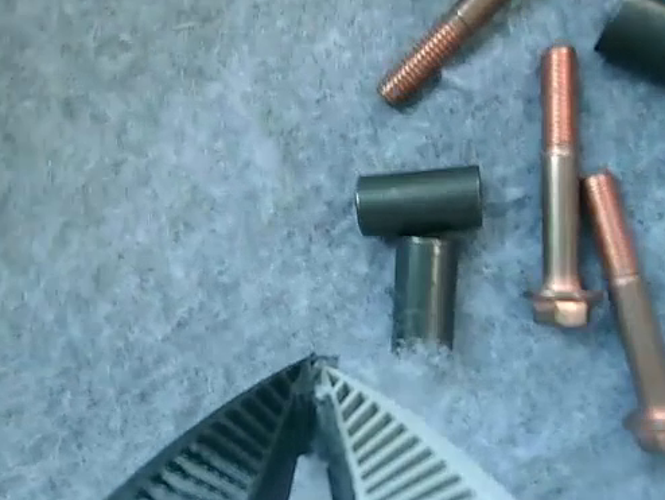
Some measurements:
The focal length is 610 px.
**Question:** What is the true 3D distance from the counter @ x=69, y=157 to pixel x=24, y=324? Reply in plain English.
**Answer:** I'd say 6.2 cm.

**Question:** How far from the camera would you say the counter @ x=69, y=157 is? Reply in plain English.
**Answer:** I'd estimate 21.1 cm.

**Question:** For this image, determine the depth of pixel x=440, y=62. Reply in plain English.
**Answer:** I'd say 17.6 cm.

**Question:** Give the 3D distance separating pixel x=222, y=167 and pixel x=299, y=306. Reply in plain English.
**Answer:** Approximately 5.1 cm.

